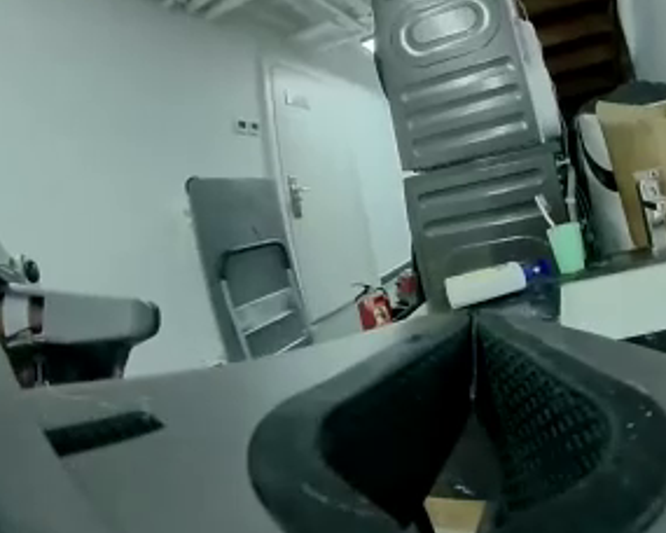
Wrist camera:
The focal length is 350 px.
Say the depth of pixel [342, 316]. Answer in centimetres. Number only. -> 301.8
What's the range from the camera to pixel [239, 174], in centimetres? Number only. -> 245.1
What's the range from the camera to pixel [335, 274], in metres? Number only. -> 3.137
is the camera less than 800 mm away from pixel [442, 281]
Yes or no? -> no
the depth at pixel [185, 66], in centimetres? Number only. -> 208.7
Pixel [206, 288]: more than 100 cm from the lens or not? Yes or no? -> yes
